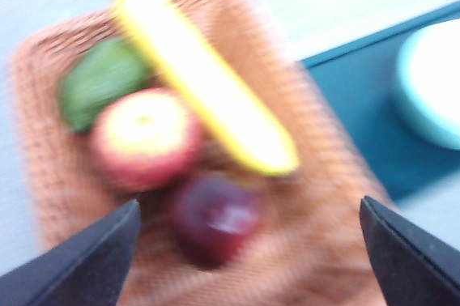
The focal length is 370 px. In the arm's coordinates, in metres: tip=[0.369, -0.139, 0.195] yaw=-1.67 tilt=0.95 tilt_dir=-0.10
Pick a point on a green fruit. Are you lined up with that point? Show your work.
Green fruit: at (104, 80)
Where the gripper would land if lowered vertically: (254, 293)
Gap right in the image ≈ -0.110 m
Gap up in the image ≈ 0.135 m
Image right, in the arm's axes = (cos(yaw), sin(yaw)) = (cos(-1.67), sin(-1.67)) = (-0.099, -0.995)
Image up, in the arm's axes = (-sin(yaw), cos(yaw)) = (0.995, -0.099)
Move = gap right × image right + gap up × image up = -0.110 × (-0.099, -0.995) + 0.135 × (0.995, -0.099) = (0.145, 0.096) m
Target = tip + move = (0.369, -0.139) + (0.145, 0.096) = (0.514, -0.043) m
Distance to move = √(0.145² + 0.096²) = 0.174 m
Lined up (within 0.02 m)? 0.174 ≥ 0.02, so no
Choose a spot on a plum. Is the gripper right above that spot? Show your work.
Plum: at (216, 217)
Where the gripper would land if lowered vertically: (254, 293)
Gap right in the image ≈ -0.022 m
Gap up in the image ≈ 0.032 m
Image right, in the arm's axes = (cos(yaw), sin(yaw)) = (cos(-1.67), sin(-1.67)) = (-0.099, -0.995)
Image up, in the arm's axes = (-sin(yaw), cos(yaw)) = (0.995, -0.099)
Move = gap right × image right + gap up × image up = -0.022 × (-0.099, -0.995) + 0.032 × (0.995, -0.099) = (0.034, 0.019) m
Target = tip + move = (0.369, -0.139) + (0.034, 0.019) = (0.403, -0.120) m
Distance to move = √(0.034² + 0.019²) = 0.039 m
Lined up (within 0.02 m)? 0.039 ≥ 0.02, so no
